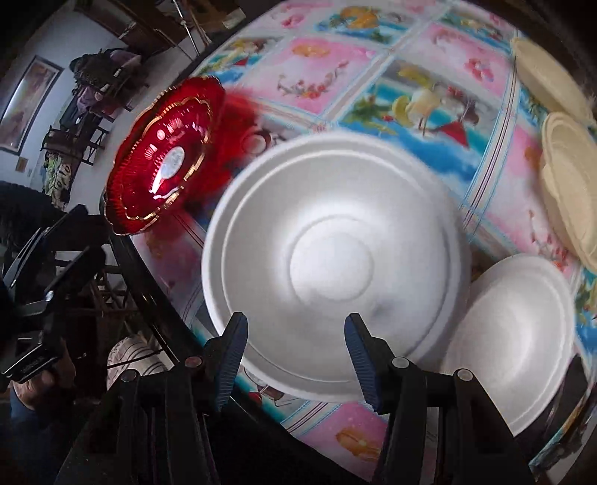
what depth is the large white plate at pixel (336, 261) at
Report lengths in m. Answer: ~0.171 m.
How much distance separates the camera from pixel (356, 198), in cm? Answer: ~16.5 cm.
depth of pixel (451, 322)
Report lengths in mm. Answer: ~120 mm.
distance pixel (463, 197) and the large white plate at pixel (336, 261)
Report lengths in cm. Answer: ~11.9 cm.
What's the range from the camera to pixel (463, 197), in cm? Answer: ~14.2 cm.
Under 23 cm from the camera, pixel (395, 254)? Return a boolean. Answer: True
